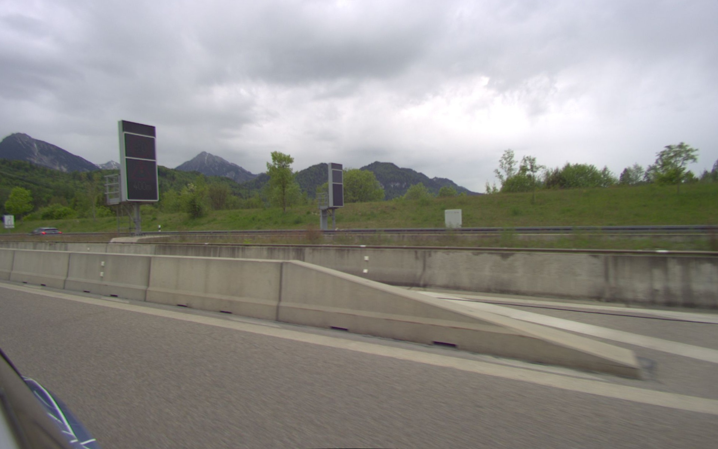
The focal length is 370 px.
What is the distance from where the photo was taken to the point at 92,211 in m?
69.1

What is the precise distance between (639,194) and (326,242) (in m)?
29.9

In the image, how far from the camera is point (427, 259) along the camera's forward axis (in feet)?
27.9

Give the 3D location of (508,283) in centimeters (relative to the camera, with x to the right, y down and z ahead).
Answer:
(312, 118, 751)

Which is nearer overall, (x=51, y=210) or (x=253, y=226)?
(x=253, y=226)

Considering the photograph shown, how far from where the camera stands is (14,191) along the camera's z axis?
228ft

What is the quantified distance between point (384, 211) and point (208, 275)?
96.6 ft

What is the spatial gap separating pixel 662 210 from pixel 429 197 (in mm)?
22855

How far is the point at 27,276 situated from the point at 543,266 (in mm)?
13048

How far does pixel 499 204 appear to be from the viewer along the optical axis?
32.4 metres

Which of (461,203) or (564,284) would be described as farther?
(461,203)

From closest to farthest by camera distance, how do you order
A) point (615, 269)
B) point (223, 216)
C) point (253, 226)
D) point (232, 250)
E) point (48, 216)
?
point (615, 269)
point (232, 250)
point (253, 226)
point (223, 216)
point (48, 216)

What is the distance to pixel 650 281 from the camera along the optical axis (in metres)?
6.45

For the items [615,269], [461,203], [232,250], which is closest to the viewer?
[615,269]

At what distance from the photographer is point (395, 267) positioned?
8.89m

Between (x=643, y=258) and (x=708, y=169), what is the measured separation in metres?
68.6

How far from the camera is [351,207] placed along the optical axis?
130 ft

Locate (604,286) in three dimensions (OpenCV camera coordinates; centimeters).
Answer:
(456, 111, 677)

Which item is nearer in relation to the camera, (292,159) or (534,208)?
(534,208)

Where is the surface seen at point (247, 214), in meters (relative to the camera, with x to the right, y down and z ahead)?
(-12.80, -1.01, 44.98)

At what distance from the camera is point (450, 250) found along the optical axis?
8.27 meters

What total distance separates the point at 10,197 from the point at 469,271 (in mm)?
89872

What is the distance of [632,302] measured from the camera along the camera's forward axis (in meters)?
6.47
